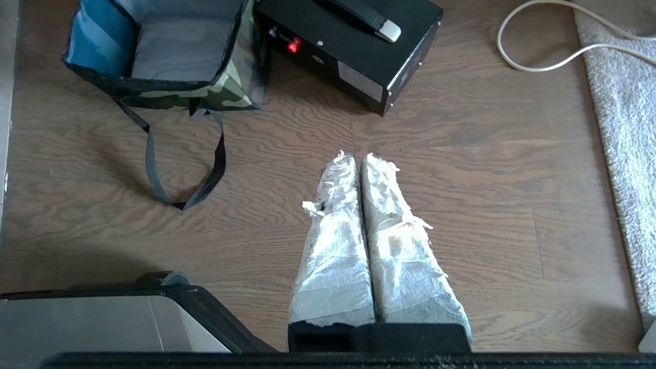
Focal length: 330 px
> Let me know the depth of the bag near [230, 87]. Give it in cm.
54.7
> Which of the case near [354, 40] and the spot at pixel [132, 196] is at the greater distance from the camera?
spot at pixel [132, 196]
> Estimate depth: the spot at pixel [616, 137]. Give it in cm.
59.9
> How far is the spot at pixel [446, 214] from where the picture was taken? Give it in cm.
60.4
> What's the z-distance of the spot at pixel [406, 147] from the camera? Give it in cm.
63.0
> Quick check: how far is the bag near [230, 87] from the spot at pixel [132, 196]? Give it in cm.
32.0
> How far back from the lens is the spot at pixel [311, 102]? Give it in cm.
66.2
